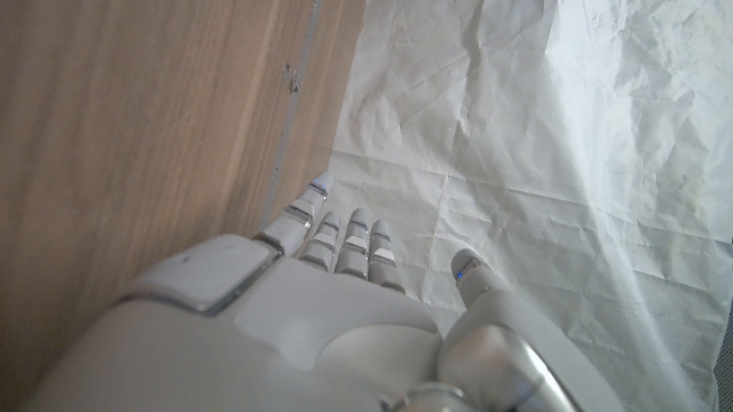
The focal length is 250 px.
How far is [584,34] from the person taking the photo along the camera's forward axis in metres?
0.48

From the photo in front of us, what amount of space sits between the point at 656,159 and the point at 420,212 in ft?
1.50

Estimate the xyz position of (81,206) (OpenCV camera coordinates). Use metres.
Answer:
(-0.107, -0.003, 0.095)

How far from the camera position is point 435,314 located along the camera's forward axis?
1.557ft

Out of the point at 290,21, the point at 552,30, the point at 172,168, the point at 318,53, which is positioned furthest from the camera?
the point at 552,30

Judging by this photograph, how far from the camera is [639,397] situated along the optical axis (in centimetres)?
45.5

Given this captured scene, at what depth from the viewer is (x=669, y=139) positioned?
19.15 inches

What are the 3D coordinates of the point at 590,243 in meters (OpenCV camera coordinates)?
(0.400, 0.048, 0.464)

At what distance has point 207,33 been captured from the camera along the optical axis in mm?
136

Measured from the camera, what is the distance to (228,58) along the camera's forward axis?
0.16 m

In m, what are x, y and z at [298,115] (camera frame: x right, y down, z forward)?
(-0.085, -0.109, 0.299)

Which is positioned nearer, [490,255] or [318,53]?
[318,53]

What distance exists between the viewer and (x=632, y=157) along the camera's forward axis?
487mm

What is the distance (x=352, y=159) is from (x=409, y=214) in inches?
5.97

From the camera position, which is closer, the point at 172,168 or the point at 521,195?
the point at 172,168

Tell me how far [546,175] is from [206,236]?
1.733 feet

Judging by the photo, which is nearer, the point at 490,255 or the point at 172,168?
the point at 172,168

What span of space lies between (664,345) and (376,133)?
0.65 metres

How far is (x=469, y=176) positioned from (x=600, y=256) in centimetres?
27.0

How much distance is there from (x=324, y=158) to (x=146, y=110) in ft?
1.20

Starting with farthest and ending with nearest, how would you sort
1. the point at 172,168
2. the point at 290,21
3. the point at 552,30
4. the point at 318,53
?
the point at 552,30 > the point at 318,53 > the point at 290,21 > the point at 172,168

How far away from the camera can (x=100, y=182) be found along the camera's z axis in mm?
99

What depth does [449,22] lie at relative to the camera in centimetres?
50.4
